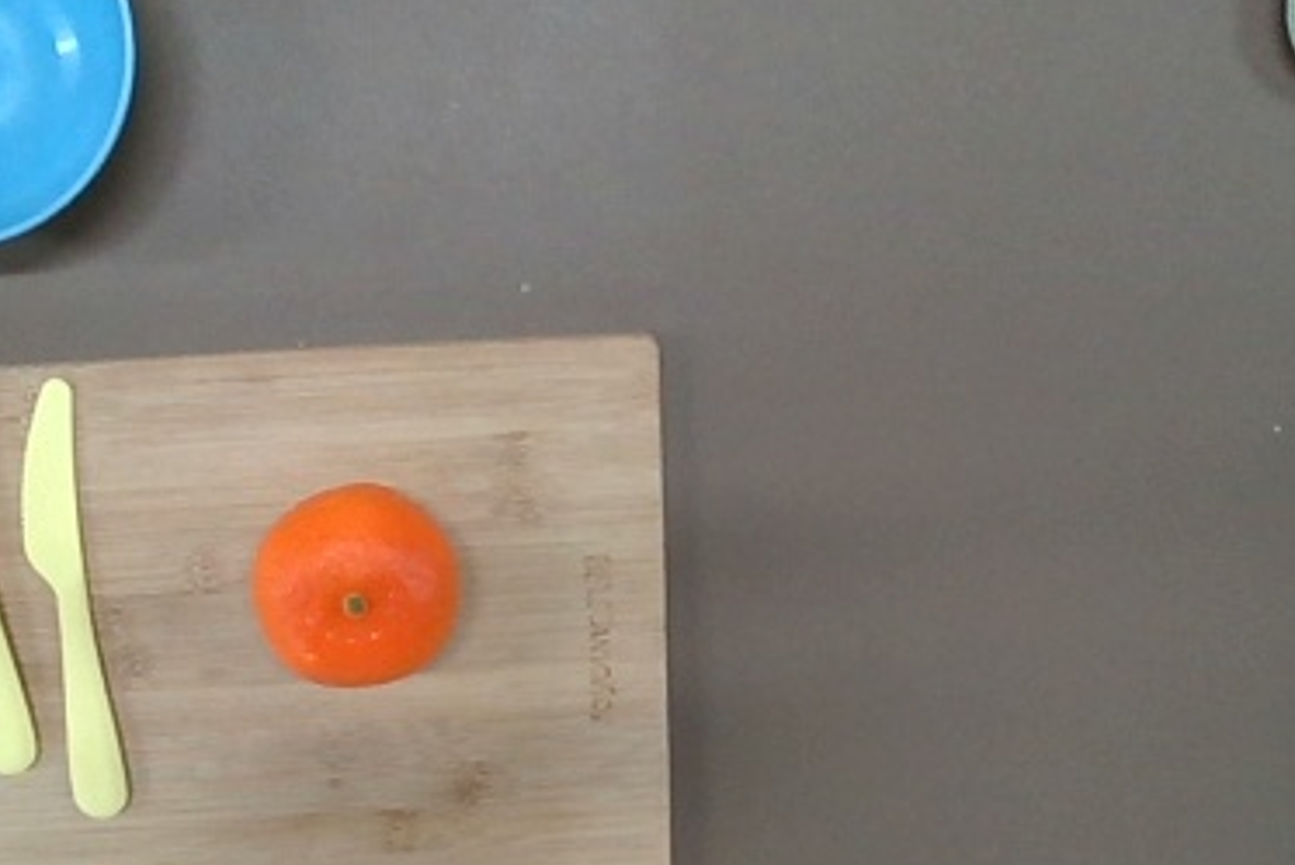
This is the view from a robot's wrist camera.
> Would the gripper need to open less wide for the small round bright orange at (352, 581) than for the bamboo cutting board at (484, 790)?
yes
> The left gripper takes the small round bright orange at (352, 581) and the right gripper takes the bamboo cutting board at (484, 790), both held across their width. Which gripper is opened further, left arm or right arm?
right arm
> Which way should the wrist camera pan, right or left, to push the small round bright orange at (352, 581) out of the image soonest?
right
